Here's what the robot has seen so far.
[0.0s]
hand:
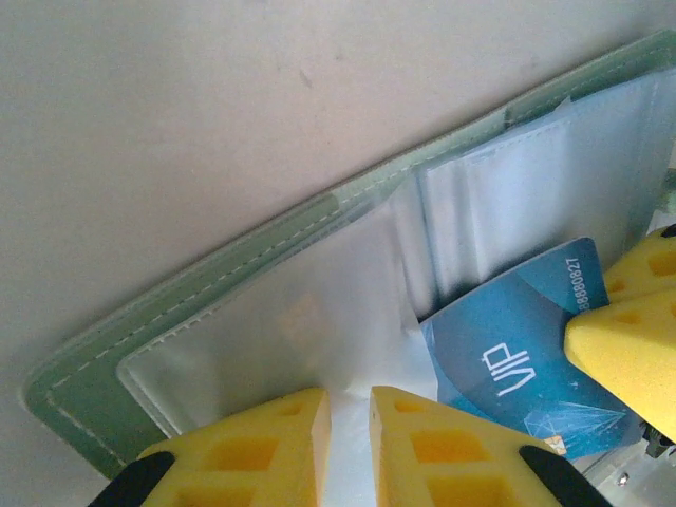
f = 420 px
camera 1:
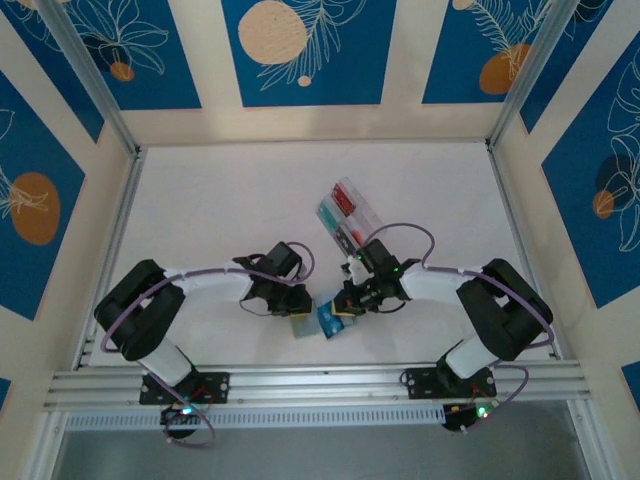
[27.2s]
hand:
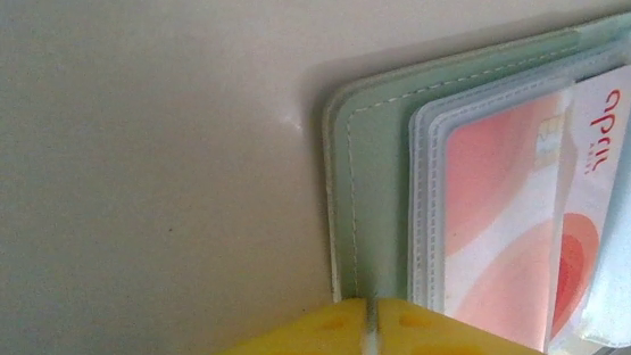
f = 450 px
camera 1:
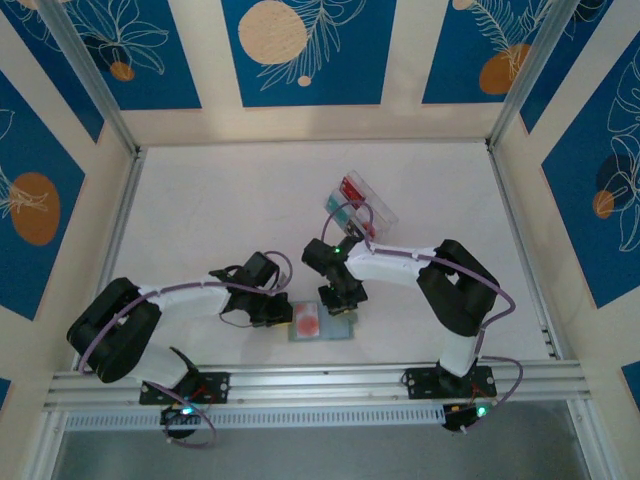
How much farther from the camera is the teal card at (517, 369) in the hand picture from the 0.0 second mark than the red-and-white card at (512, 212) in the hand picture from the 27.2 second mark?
0.021 m

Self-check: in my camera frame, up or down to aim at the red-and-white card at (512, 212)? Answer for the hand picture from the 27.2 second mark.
Up

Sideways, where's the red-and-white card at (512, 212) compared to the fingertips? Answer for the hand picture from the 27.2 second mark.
Right by 0.029 m

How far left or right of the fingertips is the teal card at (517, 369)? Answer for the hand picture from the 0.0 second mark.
Right by 0.048 m

